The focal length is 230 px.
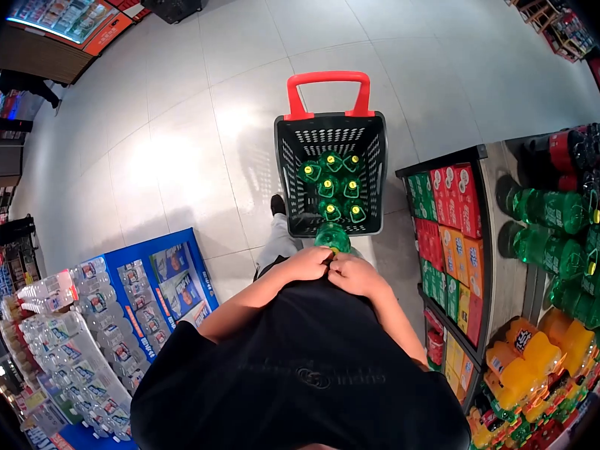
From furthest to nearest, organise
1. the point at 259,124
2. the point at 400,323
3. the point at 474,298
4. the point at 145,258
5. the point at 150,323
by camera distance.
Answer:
the point at 259,124, the point at 145,258, the point at 150,323, the point at 474,298, the point at 400,323

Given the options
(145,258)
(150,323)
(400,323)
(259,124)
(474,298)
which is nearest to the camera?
(400,323)

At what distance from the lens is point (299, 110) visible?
25.95 inches

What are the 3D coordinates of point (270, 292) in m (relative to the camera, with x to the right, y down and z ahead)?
(-0.059, 0.137, 0.450)

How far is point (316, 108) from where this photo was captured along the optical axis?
1.23 meters

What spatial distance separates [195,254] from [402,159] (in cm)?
148.8

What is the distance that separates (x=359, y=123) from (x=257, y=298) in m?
0.68

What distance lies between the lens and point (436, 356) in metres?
1.16

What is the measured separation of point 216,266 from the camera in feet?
4.86

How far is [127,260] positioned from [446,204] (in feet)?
4.65

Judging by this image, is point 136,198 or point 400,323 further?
point 136,198

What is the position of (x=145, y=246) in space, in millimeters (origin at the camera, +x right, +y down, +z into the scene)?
(-816, 118, 1012)

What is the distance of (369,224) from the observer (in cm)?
94.7

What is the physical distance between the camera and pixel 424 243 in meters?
1.10

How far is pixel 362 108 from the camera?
25.00 inches

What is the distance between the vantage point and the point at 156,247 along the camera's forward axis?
110.6 cm

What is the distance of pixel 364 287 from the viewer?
1.392 feet

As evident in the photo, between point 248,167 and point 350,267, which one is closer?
point 350,267

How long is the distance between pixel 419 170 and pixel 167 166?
1.61 metres

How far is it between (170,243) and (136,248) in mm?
300

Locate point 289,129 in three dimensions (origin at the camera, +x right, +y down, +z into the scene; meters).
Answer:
(-0.037, -0.362, 0.816)

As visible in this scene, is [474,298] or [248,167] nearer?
[474,298]

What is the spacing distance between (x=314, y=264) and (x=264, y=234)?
951 millimetres
